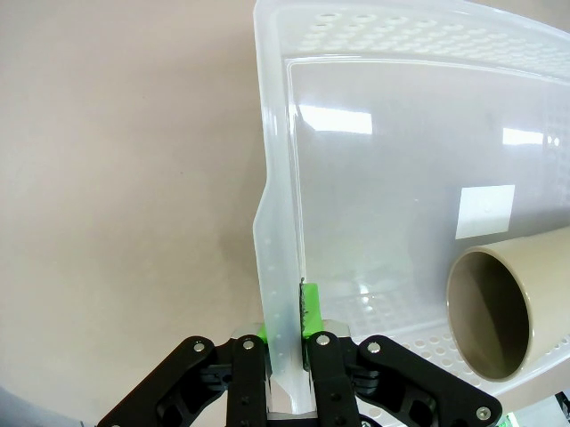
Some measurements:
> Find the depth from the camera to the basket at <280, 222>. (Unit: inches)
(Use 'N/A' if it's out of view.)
It's roughly 4.3 inches from the lens.
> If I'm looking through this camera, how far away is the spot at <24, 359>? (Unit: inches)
The depth is 10.1 inches.
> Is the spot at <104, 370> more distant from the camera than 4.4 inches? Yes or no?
yes
